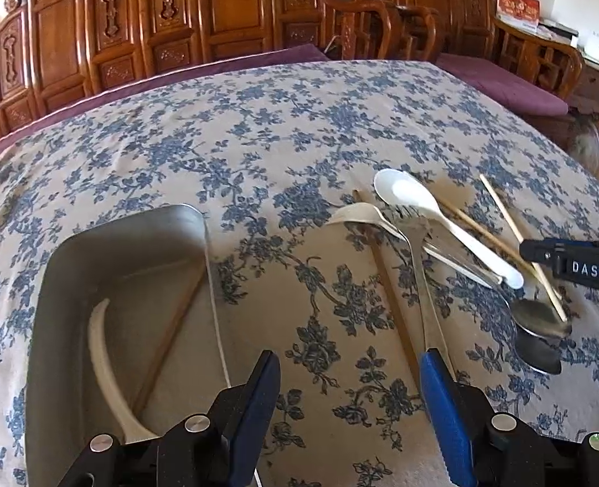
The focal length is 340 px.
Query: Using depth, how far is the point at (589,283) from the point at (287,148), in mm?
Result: That's roughly 318mm.
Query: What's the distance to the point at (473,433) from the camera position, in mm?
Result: Its depth is about 66mm.
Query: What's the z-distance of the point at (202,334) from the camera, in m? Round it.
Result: Around 0.21m.
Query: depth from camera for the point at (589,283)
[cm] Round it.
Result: Maybe 14cm.
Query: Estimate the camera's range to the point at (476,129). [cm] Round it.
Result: Looks like 42cm.
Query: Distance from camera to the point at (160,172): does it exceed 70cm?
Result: no
